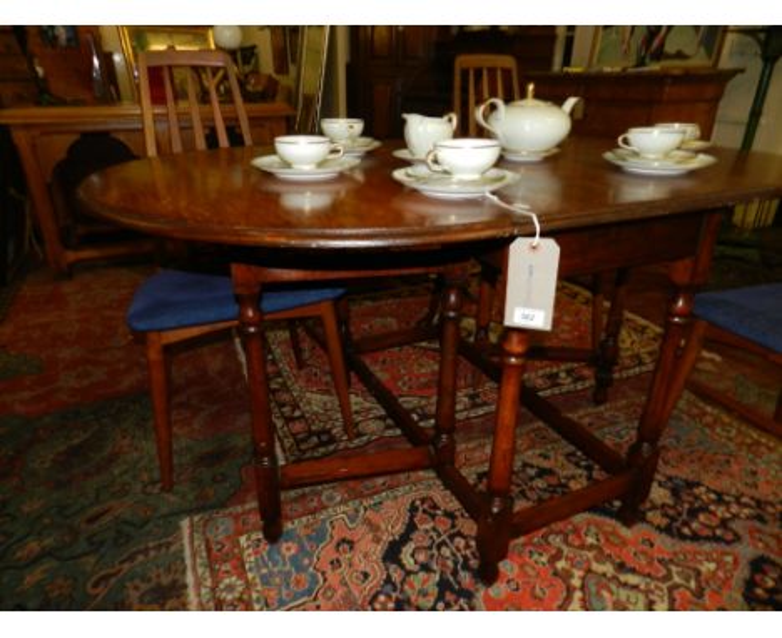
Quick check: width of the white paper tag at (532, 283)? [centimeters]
The white paper tag at (532, 283): about 5.8 centimeters.
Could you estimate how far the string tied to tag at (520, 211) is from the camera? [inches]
Estimated at 32.2 inches.
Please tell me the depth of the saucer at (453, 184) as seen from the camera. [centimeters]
Looks like 86.4 centimeters.
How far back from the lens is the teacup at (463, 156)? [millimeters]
That's 868 millimeters.
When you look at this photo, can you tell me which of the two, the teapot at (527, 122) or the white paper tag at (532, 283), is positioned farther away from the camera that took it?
That's the teapot.
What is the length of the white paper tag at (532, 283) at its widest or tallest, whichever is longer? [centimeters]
Around 10.6 centimeters long.
